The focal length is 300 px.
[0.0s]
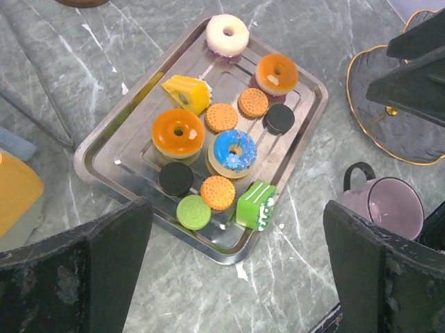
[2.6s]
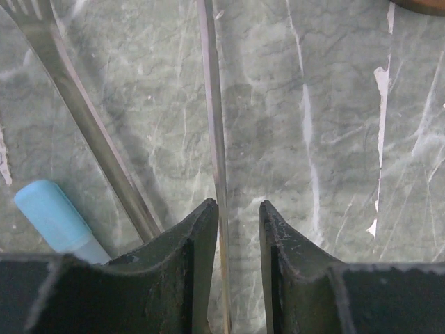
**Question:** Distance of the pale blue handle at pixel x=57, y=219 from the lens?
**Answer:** ~7.3 in

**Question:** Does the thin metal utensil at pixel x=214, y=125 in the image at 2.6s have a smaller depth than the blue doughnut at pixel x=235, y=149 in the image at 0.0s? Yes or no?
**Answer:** yes

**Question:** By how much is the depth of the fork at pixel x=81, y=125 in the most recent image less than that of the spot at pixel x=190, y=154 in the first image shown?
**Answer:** 8.7 in

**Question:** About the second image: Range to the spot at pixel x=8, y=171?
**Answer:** ~7.9 in

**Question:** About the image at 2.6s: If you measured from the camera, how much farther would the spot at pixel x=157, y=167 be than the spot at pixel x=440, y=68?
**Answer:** ~1.6 in

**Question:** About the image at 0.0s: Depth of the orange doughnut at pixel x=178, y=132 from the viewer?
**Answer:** ~16.3 in

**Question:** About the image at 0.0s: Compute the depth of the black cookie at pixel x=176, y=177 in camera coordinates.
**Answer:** ~15.9 in

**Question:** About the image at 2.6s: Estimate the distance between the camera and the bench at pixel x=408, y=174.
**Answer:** ~6.1 in

